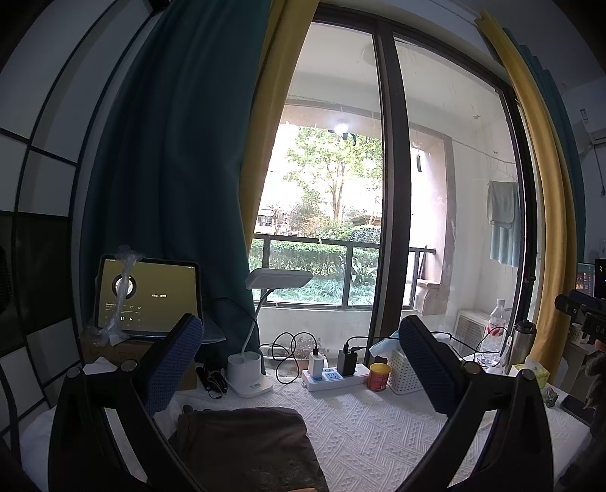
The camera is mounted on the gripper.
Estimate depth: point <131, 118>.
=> 0.377 m.
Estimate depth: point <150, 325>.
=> 0.345 m.
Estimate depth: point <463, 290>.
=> 1.861 m.
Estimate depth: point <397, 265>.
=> 0.593 m.
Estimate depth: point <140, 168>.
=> 0.403 m.
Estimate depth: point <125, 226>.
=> 0.417 m.
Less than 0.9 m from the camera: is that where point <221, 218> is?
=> Yes.
